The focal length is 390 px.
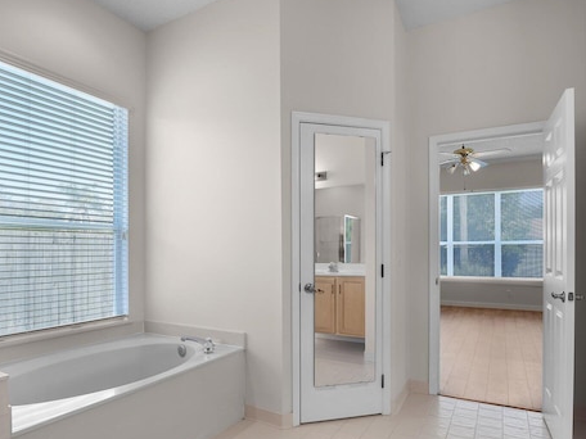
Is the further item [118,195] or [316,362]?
[118,195]

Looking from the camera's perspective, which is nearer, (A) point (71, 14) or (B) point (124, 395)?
(B) point (124, 395)

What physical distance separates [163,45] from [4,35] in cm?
115

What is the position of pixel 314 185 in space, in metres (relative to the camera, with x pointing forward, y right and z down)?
(2.70, 0.14, -0.22)

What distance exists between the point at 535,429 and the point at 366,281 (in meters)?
1.44

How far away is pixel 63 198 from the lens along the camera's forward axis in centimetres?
266

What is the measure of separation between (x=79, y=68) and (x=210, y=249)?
1.55 metres

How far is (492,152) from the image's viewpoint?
6681 mm

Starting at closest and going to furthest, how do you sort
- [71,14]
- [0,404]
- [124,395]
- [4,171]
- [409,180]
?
[0,404]
[124,395]
[4,171]
[71,14]
[409,180]

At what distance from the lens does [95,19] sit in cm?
293

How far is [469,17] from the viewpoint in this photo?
3259 millimetres

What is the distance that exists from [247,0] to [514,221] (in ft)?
22.0

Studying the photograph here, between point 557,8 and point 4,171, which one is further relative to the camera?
point 557,8

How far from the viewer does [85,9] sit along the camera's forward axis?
286 cm

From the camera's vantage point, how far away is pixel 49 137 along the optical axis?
2.60 meters

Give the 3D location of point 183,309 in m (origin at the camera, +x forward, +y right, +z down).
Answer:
(2.97, -0.86, 0.71)

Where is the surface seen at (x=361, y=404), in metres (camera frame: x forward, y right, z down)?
(2.66, 0.48, 1.30)

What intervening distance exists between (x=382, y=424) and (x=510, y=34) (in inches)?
118

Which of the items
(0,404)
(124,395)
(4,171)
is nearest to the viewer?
(0,404)

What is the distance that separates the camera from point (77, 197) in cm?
276

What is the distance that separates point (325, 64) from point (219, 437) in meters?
2.55

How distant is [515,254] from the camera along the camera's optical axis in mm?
7493

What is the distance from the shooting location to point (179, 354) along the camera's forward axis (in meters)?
2.74
